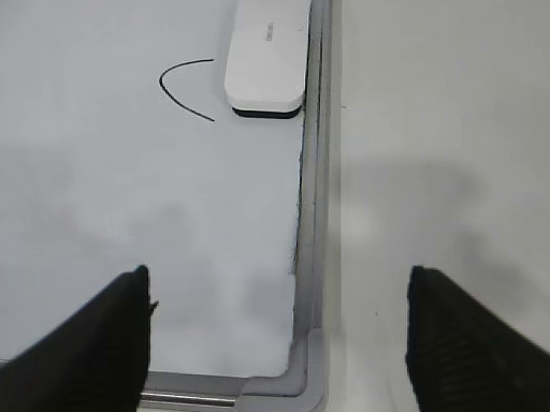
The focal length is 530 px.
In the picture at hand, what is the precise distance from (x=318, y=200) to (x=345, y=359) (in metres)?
0.110

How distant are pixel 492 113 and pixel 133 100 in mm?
288

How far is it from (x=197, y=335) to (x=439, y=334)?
237 mm

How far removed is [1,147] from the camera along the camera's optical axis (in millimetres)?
402

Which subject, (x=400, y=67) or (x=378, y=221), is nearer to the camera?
(x=378, y=221)

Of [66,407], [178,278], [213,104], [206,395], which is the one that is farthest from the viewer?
[213,104]

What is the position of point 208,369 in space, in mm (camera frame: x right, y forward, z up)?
(-38, 307, -94)

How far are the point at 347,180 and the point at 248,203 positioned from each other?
0.250 feet

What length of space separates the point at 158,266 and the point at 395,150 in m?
0.196

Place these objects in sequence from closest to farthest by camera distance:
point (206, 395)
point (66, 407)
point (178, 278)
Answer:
point (66, 407) < point (206, 395) < point (178, 278)

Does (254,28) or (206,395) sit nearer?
(206,395)

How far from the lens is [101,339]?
9.1cm

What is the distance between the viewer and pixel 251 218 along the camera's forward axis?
0.362 m

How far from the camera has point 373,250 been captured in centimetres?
35.9

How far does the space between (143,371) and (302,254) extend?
0.232 meters

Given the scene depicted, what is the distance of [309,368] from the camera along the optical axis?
0.300m

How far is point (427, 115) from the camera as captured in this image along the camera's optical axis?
16.57 inches

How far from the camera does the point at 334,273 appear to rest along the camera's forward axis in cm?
35.1

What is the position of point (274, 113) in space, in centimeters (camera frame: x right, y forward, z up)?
(0.0, 40.3, 7.1)

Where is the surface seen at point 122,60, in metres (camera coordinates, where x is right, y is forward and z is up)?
(-0.130, 0.452, 0.125)

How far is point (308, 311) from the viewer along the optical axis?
1.053 ft

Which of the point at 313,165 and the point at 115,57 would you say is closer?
the point at 313,165

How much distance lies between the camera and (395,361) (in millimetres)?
320
